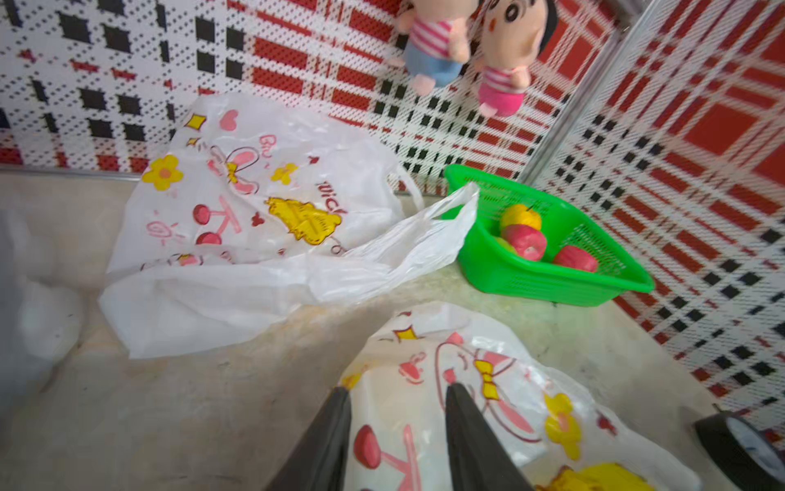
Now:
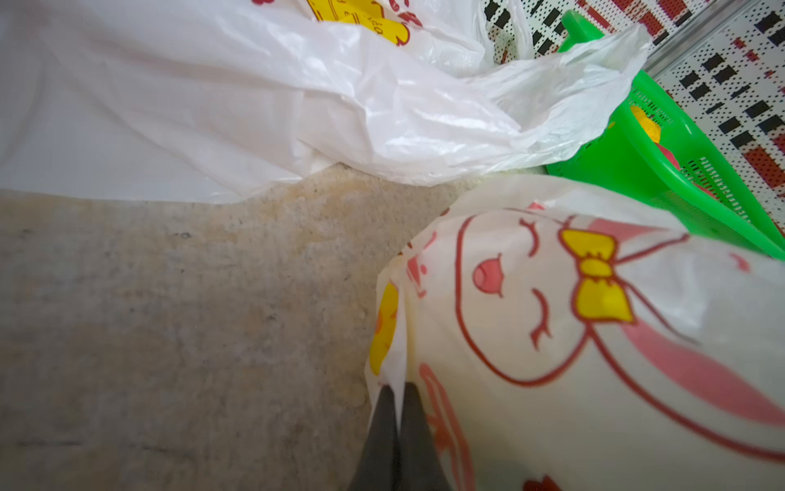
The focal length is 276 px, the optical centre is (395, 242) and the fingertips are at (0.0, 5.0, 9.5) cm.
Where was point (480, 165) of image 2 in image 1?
[376, 290]
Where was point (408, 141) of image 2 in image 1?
[333, 291]
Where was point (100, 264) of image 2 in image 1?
[187, 387]
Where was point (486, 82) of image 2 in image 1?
[382, 240]
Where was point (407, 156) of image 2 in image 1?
[334, 297]
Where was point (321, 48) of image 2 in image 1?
[288, 268]
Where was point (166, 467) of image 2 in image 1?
[227, 485]
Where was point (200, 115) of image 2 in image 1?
[233, 300]
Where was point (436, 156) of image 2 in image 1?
[349, 293]
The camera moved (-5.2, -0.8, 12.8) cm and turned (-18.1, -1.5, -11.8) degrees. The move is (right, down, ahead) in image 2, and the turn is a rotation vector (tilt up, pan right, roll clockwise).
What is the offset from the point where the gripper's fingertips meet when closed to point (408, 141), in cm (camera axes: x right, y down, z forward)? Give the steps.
In image 1: (333, 291)
Lens distortion: small
Without the rotation = (333, 291) rotated by (18.1, 1.5, 11.8) degrees = (341, 191)
Disparity in x = 341 − 408 = -67 px
Pixels from centre = 341 − 395 = -54 px
Depth = (focal length × move right − pixels from centre × move ahead) / disparity = (276 × (-5.2) − (-54) × 12.8) / (-67) = (-1435.2 − (-691.2)) / (-67) = -744 / (-67) = 11.1 cm
Right of the camera ≈ 0.5 cm
Down from the camera ≈ -3.8 cm
Offset = (right, down, depth) − fingertips = (0.5, -3.8, 11.1) − (0.0, 5.0, 9.5) = (0.5, -8.8, 1.6) cm
Between the fingers? no
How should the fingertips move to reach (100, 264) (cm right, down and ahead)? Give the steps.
In image 1: (187, 387)
Lens distortion: small
Without the rotation = (187, 387) rotated by (18.1, 1.5, 11.8) degrees = (200, 249)
Disparity in x = 200 − 100 = 100 px
Pixels from centre = 200 − 395 = -195 px
Depth = (focal length × move right − pixels from centre × move ahead) / disparity = (276 × (-5.2) − (-195) × 12.8) / 100 = (-1435.2 − (-2496)) / 100 = 1060.8 / 100 = 10.6 cm
Right of the camera = (x − centre x) × depth / focal length = (100 − 395) × 10.6 / 276 = -11.3 cm
Down from the camera = (y − centre y) × depth / focal length = (264 − 242) × 10.6 / 276 = 0.8 cm
Offset = (right, down, depth) − fingertips = (-11.3, 0.8, 10.6) − (0.0, 5.0, 9.5) = (-11.3, -4.2, 1.1) cm
Between the fingers? no
